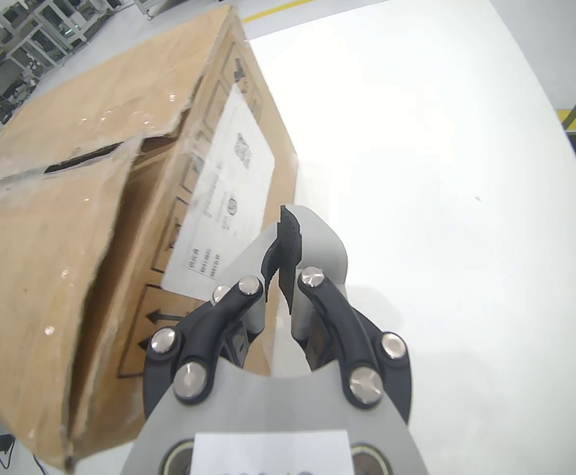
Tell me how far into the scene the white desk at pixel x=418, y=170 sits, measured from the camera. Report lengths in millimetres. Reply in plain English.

The white desk at pixel x=418, y=170 is at a depth of 222mm.

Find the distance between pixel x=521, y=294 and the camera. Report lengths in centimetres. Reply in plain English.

The z-distance from the camera to pixel x=521, y=294 is 16.3cm.

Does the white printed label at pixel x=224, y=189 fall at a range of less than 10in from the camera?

Yes.

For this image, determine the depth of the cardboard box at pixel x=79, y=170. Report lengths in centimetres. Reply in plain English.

Measured from the camera, the cardboard box at pixel x=79, y=170 is 11.9cm away.

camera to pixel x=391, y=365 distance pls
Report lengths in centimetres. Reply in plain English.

Looking through the camera, pixel x=391, y=365 is about 6.7cm away.

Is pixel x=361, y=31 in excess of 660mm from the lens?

No.

